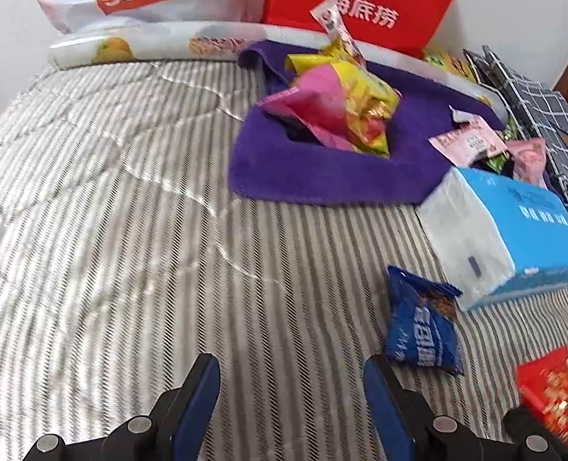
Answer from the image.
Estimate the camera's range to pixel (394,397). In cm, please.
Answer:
8.3cm
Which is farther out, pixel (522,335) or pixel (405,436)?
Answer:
pixel (522,335)
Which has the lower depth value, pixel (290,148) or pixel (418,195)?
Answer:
pixel (290,148)
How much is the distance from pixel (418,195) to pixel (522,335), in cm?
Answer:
13.6cm
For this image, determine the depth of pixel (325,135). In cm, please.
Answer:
20.8cm
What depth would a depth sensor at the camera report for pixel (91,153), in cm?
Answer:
21.9cm
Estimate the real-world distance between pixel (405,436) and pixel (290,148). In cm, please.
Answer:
16.9cm
